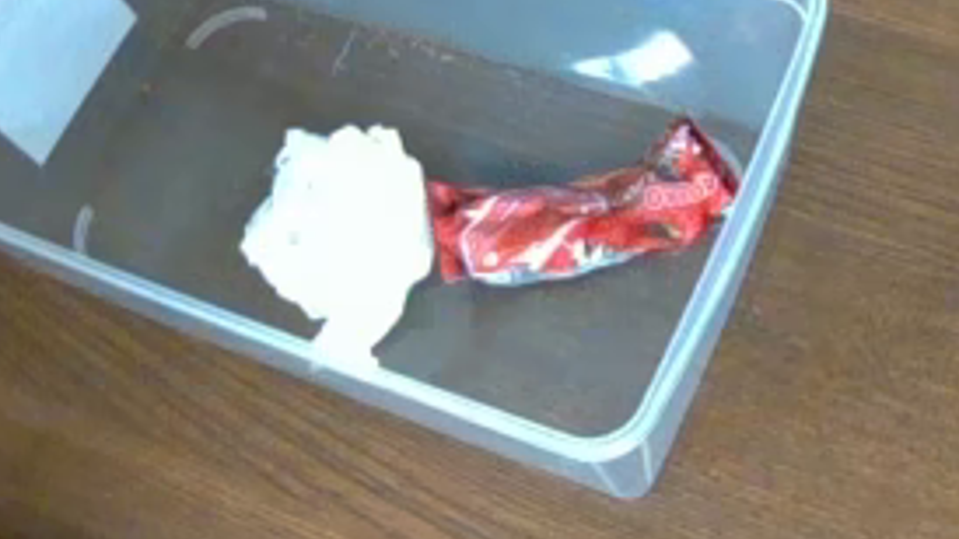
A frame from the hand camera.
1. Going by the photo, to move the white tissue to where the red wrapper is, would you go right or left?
right
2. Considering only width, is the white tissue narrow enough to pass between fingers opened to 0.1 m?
yes
